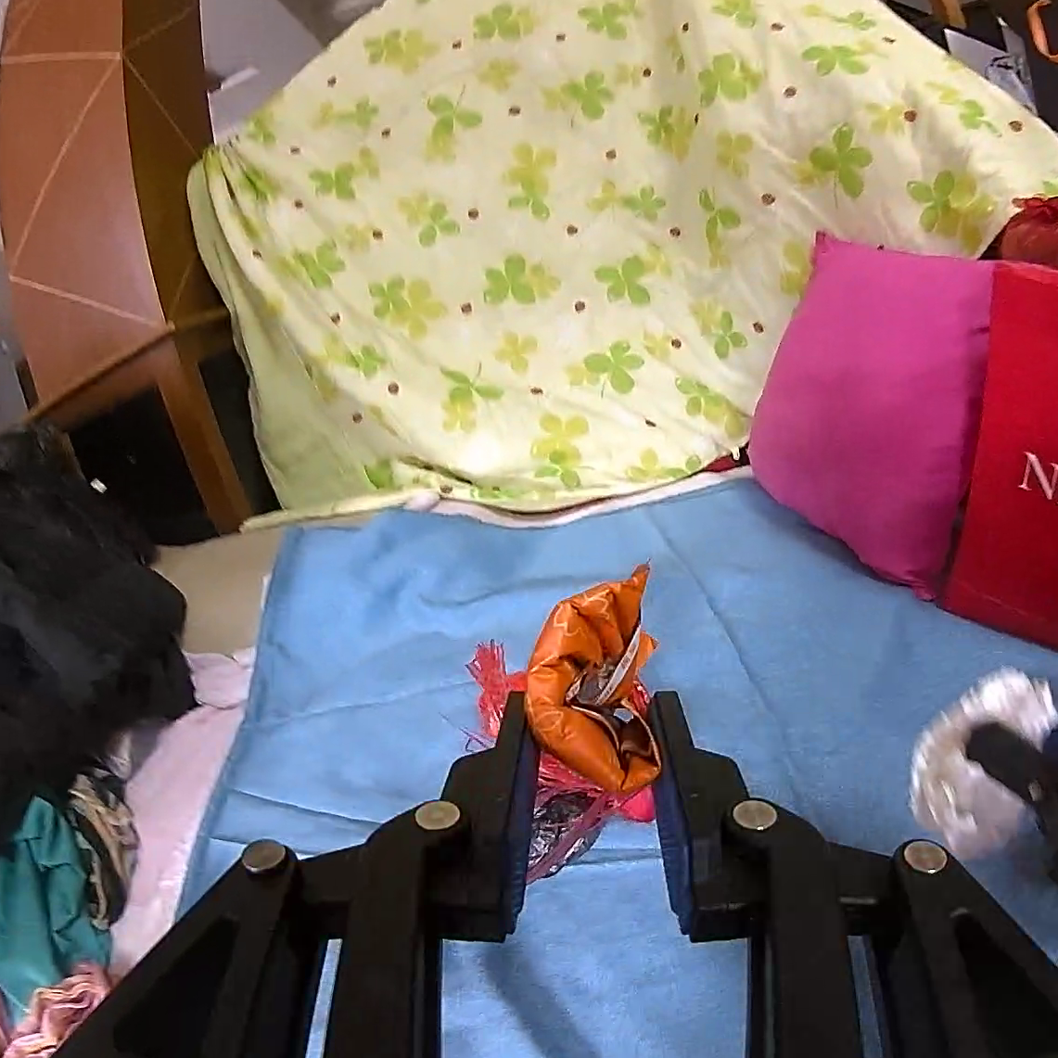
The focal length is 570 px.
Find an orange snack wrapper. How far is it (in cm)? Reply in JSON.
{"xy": [589, 652], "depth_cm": 10.8}
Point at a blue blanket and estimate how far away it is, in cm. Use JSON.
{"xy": [806, 669], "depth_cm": 45.8}
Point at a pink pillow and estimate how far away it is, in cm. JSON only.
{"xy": [867, 409], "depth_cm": 50.9}
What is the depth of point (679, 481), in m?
0.857
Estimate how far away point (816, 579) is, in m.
0.564
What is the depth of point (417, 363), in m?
0.873
